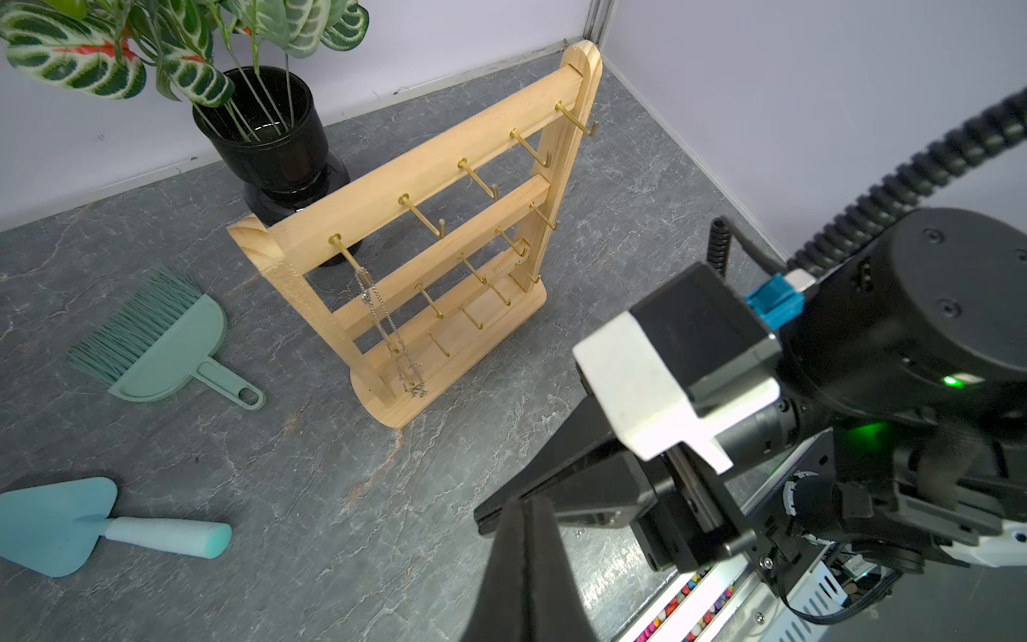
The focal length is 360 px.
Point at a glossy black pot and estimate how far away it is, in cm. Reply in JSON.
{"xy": [290, 172], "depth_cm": 32.7}
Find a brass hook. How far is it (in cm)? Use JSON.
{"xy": [572, 119], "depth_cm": 24.4}
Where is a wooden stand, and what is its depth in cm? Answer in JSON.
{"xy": [369, 204], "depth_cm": 17.9}
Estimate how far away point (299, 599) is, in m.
0.331
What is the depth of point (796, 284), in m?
0.115
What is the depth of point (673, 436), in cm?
10.6
